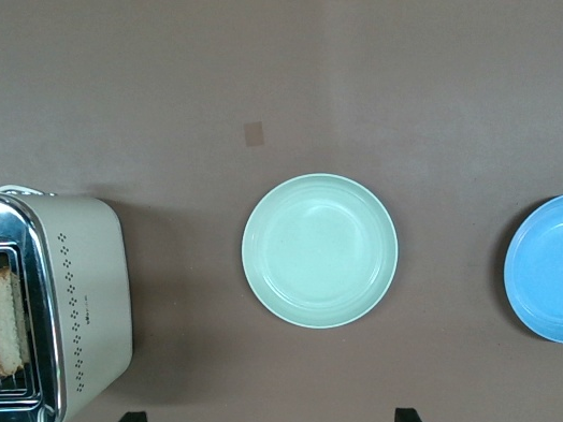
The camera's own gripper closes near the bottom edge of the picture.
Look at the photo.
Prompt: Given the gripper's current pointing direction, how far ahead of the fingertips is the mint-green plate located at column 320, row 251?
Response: The gripper's remaining advance to be level with the mint-green plate located at column 320, row 251 is 15.5 inches.

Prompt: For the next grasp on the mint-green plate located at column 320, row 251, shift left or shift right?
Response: Relative to the end effector, the mint-green plate located at column 320, row 251 falls on the right.

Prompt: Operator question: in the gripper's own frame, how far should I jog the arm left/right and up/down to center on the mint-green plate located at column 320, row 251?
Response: Aligning the claw with the mint-green plate located at column 320, row 251 in the gripper's own frame takes 1.5 inches to the right and 1.6 inches up.

